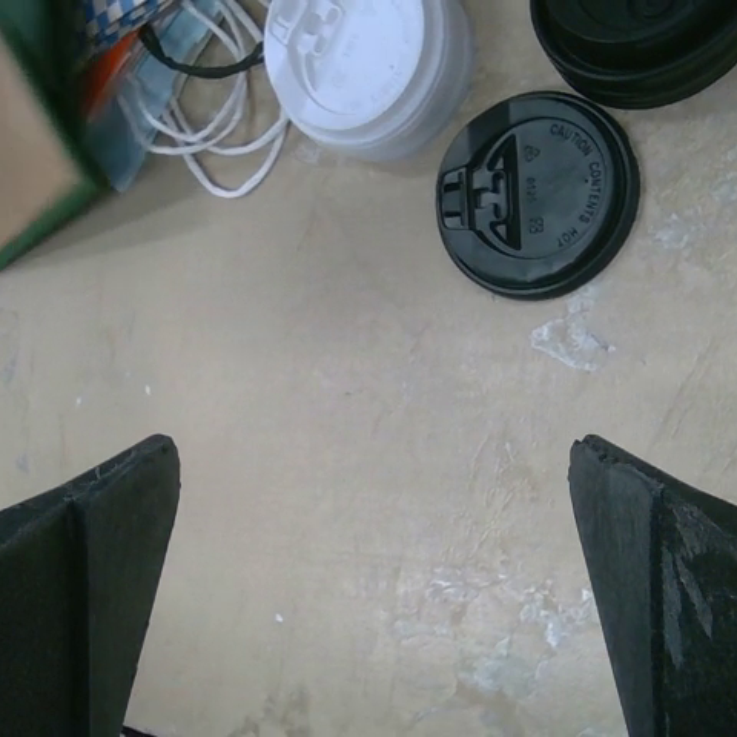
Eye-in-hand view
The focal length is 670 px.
The gap from the gripper tips to the white lid at (343, 45) is around 21.7 cm.
The along-axis distance from the fingertips to the black lid at (538, 183) works out to 15.9 cm.
I need to move sideways to line up with the black lid at (538, 183), and the move is 6.8 cm right.
